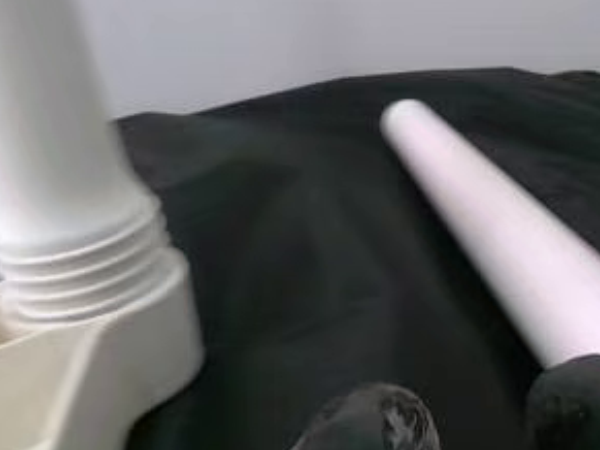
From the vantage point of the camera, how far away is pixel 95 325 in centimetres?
23.5

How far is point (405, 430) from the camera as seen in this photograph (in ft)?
0.27

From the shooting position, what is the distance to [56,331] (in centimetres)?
23.7

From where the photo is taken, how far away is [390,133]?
0.46 metres

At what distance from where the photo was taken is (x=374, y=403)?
0.09m

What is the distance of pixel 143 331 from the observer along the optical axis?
0.805ft
